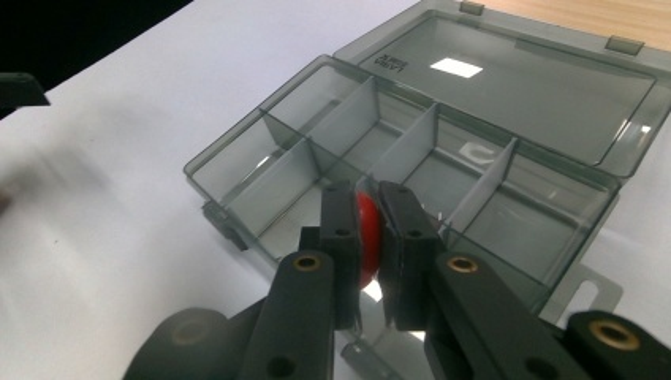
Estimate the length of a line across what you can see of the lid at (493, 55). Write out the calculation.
Physical span ≈ 21.5 cm
Opposite edges: (394, 17), (662, 121)
Span in pixels = √((662 - 394)² + (121 - 17)²) = 287 px
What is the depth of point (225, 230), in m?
0.196
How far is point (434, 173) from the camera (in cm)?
22.3
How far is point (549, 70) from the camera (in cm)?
24.8
